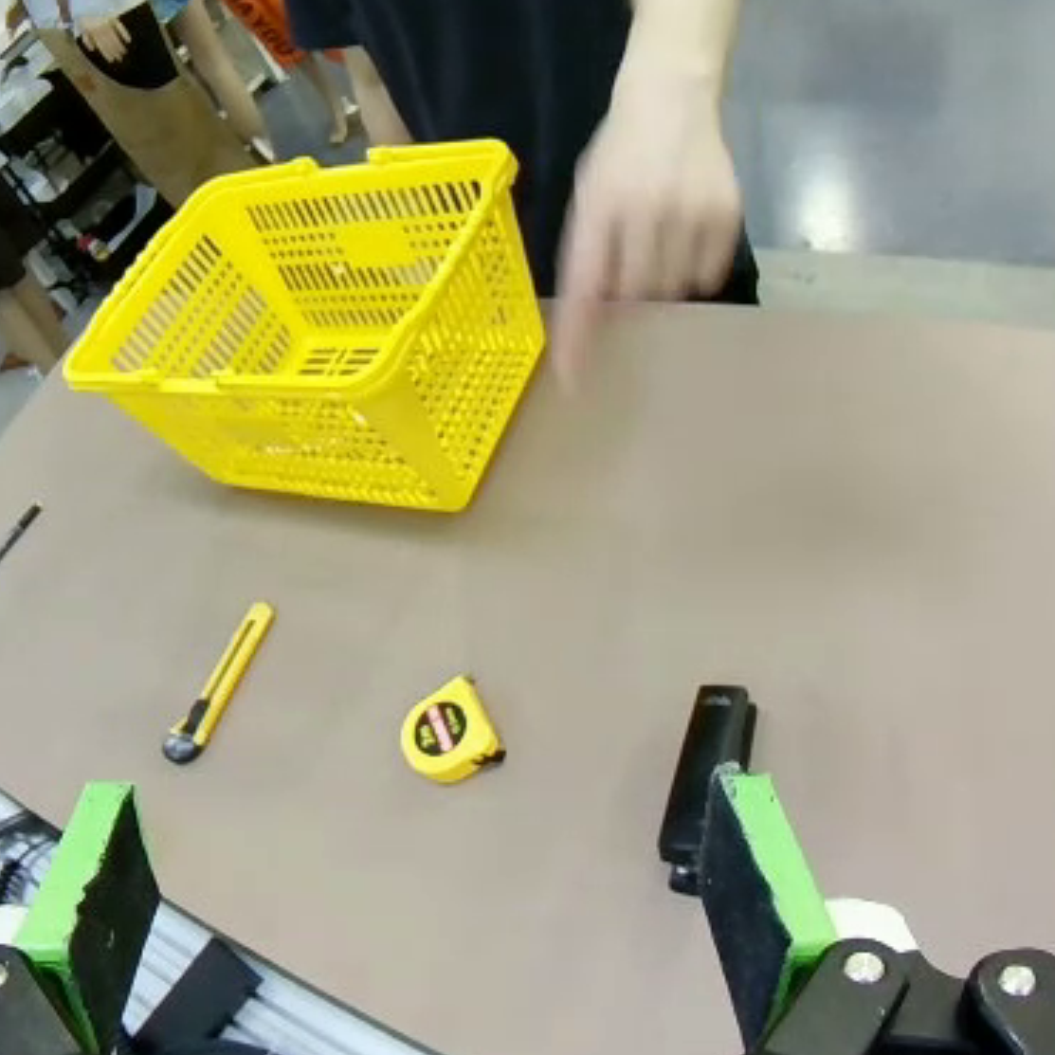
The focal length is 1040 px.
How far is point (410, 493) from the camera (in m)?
0.781
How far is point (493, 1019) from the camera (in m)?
0.540
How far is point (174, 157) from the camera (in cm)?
233.7
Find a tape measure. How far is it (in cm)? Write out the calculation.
Location: (450, 743)
Edges: (403, 755), (488, 714)
Size in pixels = sqrt((488 - 403)**2 + (755 - 714)**2) = 94 px
Real size ~ 6.2 cm
Depth = focal length * real size / size in pixels = 1040 * 6.2 / 94 = 68.6 cm
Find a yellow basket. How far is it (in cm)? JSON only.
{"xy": [322, 331], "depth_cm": 100.9}
